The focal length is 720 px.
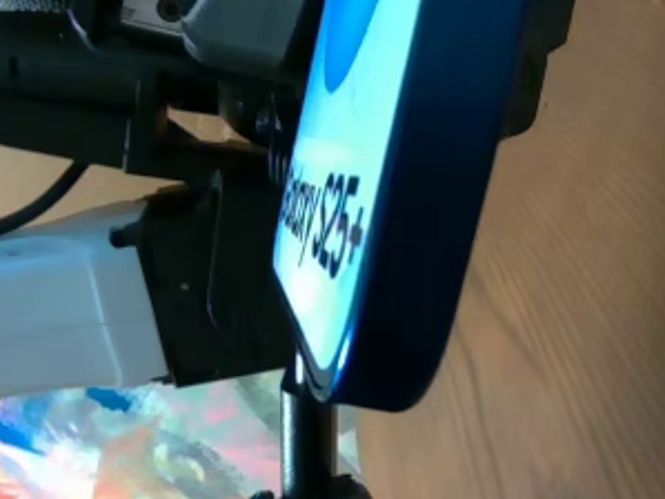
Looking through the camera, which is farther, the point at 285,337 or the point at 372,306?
the point at 285,337

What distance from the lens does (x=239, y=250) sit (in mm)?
221

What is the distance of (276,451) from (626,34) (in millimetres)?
740

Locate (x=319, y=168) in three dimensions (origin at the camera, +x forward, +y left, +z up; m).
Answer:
(0.081, 0.002, 0.009)

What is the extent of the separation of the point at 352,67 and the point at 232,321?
0.533ft

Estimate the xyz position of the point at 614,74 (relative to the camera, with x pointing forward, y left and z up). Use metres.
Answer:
(0.385, -0.145, 0.090)

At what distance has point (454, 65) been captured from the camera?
48 mm

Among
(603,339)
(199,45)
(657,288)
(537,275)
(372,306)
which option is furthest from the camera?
(537,275)

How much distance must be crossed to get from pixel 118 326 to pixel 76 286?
0.018 meters

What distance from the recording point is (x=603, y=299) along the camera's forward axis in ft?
1.126

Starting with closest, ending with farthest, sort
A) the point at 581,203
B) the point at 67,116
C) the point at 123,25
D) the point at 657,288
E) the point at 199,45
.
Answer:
the point at 199,45 < the point at 123,25 < the point at 67,116 < the point at 657,288 < the point at 581,203

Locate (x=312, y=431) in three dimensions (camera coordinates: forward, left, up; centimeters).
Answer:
(9.0, 0.3, -2.3)

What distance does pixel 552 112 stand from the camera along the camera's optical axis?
1.466 ft

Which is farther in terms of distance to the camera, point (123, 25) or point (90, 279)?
point (90, 279)

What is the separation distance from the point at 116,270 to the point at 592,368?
0.227 meters

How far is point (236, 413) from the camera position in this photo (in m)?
0.938

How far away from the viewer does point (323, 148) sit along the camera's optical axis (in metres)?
0.081

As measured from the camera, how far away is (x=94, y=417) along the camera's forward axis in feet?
3.079

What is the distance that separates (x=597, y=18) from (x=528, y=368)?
0.200m

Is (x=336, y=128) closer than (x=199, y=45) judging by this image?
Yes

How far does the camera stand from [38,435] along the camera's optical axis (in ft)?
3.117

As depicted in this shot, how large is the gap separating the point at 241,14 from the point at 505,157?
0.403 meters

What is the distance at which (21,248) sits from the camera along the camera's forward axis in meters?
0.224
